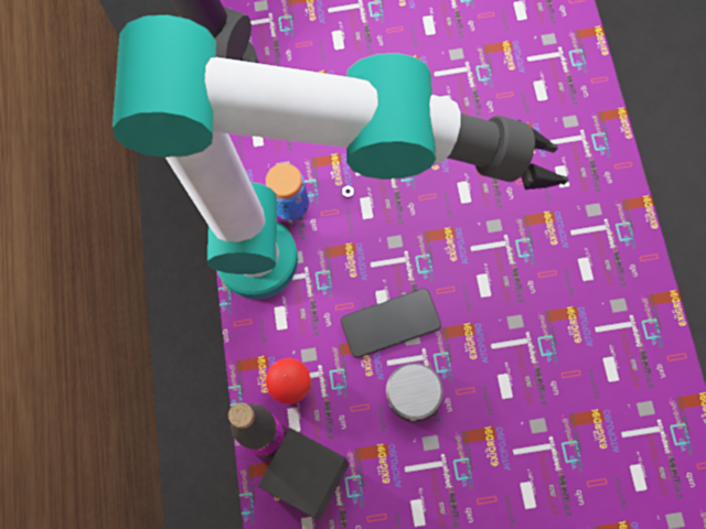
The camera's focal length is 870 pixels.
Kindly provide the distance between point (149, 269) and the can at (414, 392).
3.9 ft

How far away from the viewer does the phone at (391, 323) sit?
4.4 ft

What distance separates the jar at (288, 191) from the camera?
4.4 ft

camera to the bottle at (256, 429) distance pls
3.8 ft

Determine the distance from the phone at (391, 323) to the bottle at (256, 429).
1.0 ft

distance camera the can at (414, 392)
4.2 ft

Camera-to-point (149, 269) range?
7.5 ft

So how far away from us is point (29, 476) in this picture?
4.4 ft

